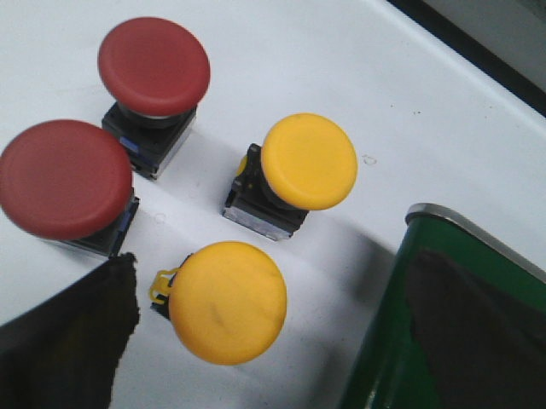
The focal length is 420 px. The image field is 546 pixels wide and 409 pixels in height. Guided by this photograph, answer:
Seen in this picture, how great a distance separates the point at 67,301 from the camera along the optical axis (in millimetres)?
83

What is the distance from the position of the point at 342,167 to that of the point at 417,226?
4.6 cm

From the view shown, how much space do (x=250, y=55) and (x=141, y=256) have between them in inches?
5.13

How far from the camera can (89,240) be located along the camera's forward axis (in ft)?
0.519

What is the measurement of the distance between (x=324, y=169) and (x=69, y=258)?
4.81 inches

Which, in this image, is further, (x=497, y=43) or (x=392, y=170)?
(x=497, y=43)

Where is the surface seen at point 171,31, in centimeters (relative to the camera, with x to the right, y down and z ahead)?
(-3.7, -5.6, 15.3)

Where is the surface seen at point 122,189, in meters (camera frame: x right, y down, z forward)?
(-0.048, 0.001, 0.134)

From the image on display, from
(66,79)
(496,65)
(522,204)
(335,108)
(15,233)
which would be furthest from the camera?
(496,65)

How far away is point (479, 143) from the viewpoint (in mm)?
283

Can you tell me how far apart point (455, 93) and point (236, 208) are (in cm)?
18.5

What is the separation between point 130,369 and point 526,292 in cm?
17.1

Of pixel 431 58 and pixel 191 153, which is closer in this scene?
pixel 191 153

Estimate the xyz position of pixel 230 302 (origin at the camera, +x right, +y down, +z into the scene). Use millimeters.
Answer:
(-14, 37, 133)

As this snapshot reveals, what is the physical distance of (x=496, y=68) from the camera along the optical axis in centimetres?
30.4

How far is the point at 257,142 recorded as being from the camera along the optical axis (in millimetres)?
234

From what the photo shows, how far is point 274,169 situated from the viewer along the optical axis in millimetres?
151

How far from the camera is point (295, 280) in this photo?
219mm

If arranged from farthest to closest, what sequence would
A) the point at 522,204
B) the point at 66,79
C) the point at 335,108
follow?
the point at 522,204
the point at 335,108
the point at 66,79

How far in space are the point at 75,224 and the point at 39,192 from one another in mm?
14

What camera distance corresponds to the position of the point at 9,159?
0.412 ft

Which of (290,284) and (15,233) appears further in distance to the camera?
(290,284)

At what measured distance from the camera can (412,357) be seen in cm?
15.2
